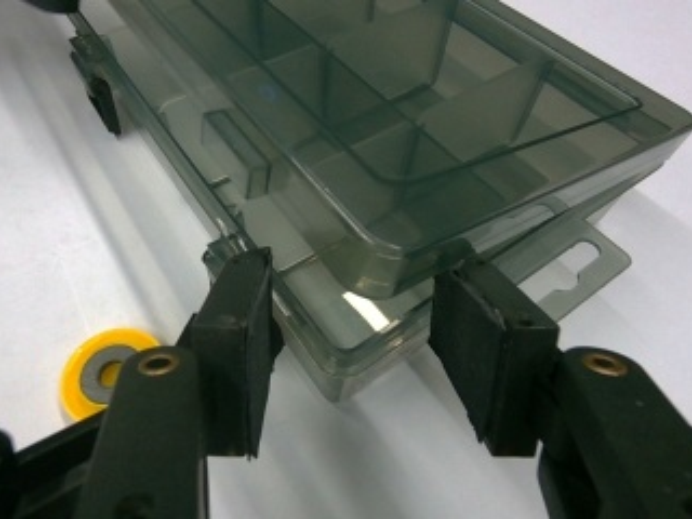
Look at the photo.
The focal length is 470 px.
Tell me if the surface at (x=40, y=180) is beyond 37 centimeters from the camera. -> No
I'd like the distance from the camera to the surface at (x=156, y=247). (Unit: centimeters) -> 16.3 centimeters
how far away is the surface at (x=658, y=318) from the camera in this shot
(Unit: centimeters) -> 16.2 centimeters
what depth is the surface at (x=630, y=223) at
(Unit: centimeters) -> 18.5 centimeters
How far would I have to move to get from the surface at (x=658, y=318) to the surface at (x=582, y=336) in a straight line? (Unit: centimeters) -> 2.8 centimeters
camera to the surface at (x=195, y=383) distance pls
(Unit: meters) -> 0.062 meters
